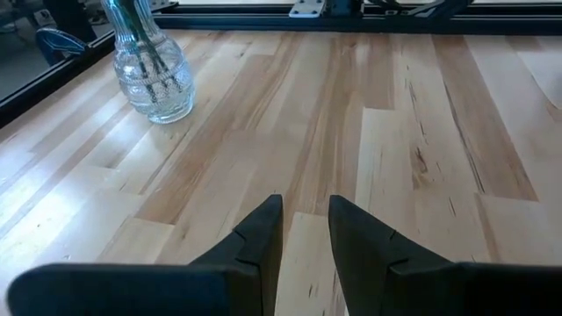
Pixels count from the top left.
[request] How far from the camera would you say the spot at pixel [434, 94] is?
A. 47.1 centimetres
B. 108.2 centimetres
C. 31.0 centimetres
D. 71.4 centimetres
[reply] C
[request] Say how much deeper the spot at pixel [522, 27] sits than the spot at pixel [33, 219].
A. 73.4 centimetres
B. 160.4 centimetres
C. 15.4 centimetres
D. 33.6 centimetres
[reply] C
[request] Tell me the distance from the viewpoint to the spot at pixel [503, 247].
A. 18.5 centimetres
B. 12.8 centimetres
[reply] A
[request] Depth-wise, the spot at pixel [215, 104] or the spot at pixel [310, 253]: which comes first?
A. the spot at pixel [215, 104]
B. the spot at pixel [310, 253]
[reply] B
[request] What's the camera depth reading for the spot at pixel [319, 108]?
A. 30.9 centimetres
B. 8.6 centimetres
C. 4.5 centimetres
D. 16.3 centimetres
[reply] A
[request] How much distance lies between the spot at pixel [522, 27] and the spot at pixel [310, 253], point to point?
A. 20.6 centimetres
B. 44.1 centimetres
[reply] B
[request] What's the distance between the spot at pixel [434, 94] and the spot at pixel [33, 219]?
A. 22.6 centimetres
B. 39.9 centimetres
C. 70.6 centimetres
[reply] B
